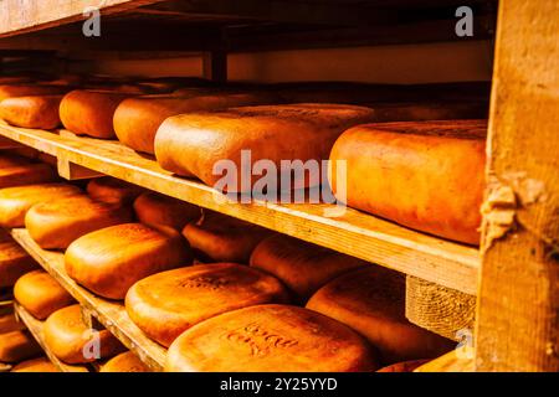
Operator: I'd like the distance from the camera to the round cheese block at pixel (255, 139).
Robot: 5.0ft
Operator: Tell me the actual length of the round cheese block at pixel (255, 139).
Robot: 1.2ft
